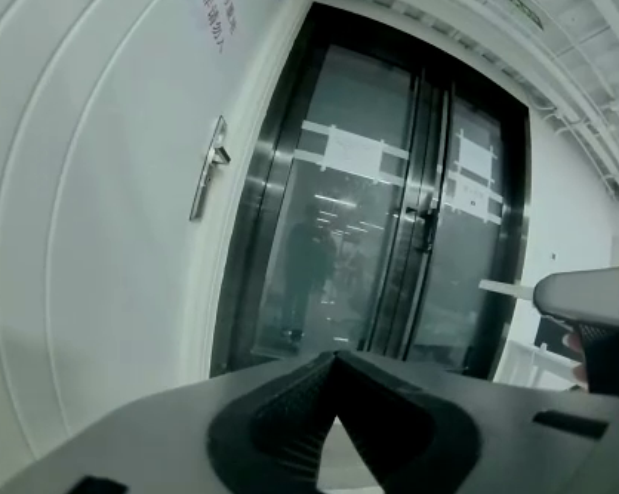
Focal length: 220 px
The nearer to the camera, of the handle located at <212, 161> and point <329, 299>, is the handle located at <212, 161>.
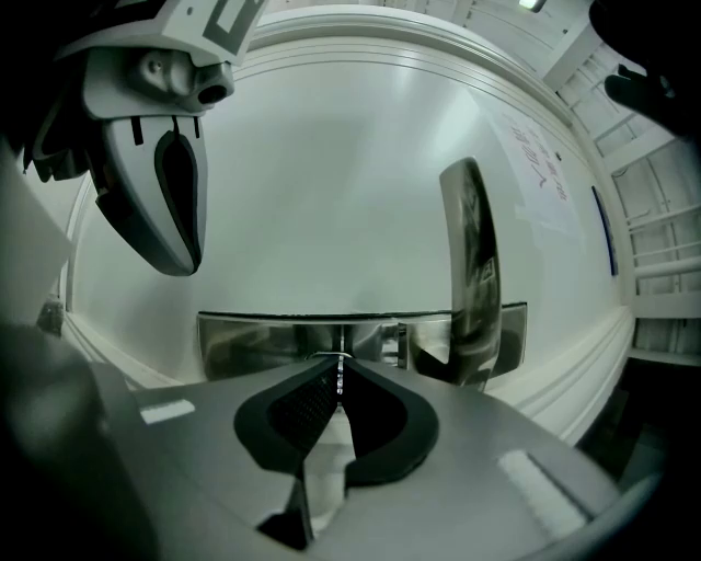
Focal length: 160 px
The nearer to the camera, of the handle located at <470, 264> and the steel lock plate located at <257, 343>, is the handle.
